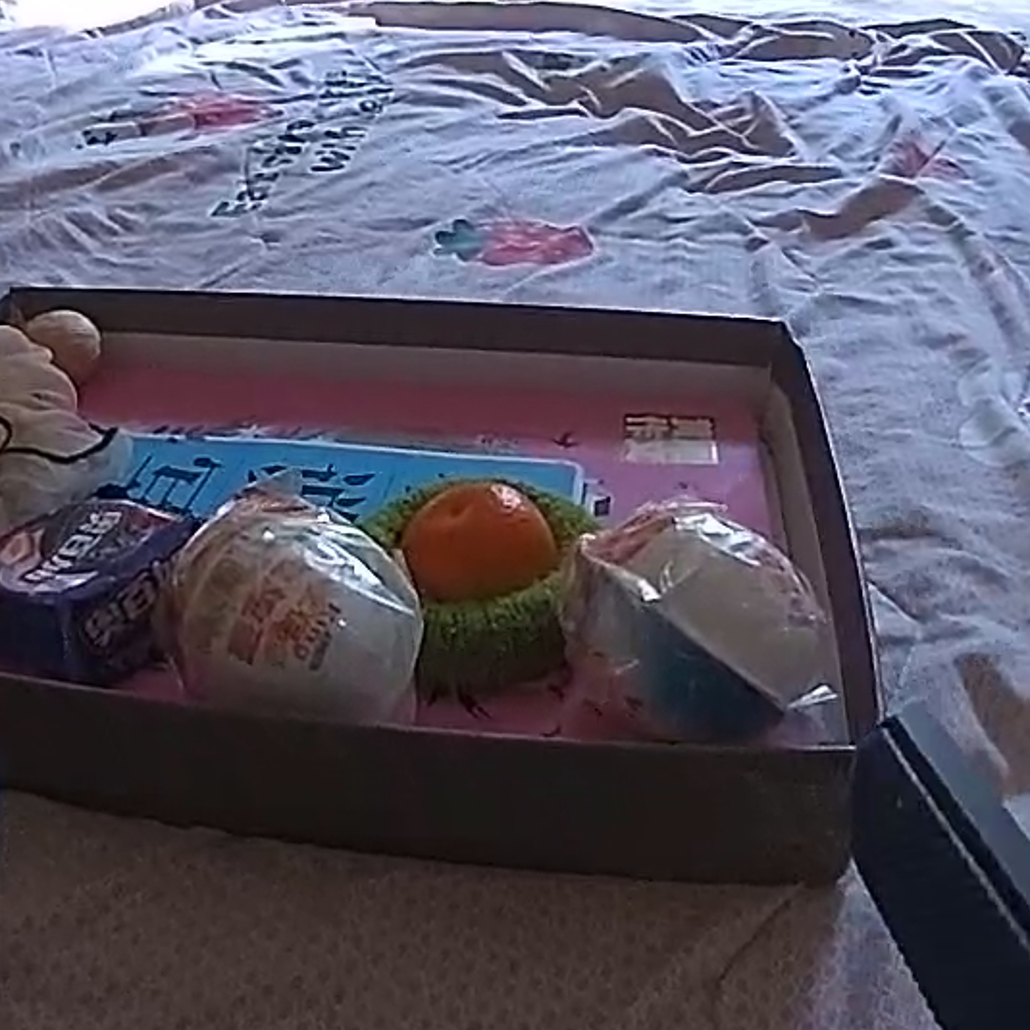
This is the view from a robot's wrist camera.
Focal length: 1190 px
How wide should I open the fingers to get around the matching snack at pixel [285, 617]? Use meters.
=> 0.056 meters
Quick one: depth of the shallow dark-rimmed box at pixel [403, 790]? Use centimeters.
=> 23.2 centimeters
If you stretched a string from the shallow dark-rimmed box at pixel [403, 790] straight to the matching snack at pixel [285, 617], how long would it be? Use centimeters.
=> 4.3 centimeters
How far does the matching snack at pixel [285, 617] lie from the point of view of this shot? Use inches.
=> 9.3 inches
